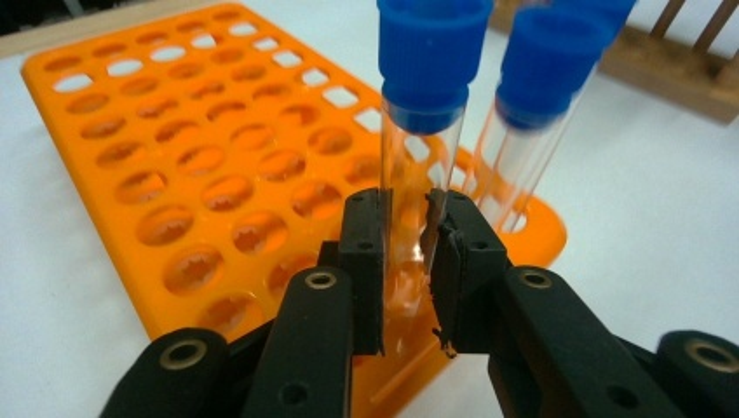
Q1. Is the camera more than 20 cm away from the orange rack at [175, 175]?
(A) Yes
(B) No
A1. B

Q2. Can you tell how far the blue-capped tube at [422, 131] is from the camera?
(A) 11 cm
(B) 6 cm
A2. B

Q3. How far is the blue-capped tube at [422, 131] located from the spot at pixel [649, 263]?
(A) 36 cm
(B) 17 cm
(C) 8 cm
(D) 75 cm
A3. B

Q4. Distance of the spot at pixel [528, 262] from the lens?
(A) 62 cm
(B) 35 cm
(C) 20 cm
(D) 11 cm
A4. D

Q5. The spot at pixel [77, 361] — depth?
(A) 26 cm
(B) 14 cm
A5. B

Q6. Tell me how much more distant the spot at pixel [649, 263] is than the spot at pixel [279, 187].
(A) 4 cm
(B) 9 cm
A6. A

